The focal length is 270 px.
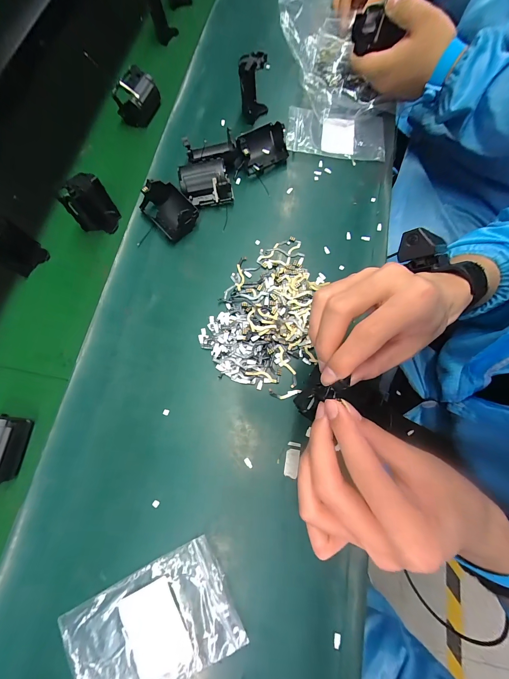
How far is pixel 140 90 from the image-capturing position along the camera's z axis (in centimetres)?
40.8

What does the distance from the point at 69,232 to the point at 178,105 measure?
0.882ft

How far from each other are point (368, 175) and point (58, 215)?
457mm

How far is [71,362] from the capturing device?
13.17 inches

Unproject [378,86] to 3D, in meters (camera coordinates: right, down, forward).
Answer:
(0.198, -0.404, 0.427)

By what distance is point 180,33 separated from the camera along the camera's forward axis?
50.7cm

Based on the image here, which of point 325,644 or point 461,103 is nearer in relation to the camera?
point 325,644

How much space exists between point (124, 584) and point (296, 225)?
46.0cm

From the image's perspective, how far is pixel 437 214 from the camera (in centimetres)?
53.3

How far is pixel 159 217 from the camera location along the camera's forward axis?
37.3cm

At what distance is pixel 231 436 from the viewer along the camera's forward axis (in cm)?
30.8

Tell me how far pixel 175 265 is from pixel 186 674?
0.432 m

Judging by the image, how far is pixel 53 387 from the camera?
0.328 metres

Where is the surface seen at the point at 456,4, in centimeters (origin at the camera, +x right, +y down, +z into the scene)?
(40.1, -66.3, 53.0)

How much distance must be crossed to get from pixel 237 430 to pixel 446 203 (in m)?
0.586

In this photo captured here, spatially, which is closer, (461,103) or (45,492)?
(45,492)

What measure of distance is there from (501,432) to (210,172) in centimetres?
43.9

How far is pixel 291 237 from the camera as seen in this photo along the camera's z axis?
1.222ft

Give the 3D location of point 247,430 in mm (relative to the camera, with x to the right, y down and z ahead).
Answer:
(-8, 106, 310)

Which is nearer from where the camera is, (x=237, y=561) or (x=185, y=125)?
(x=237, y=561)

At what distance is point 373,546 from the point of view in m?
0.160
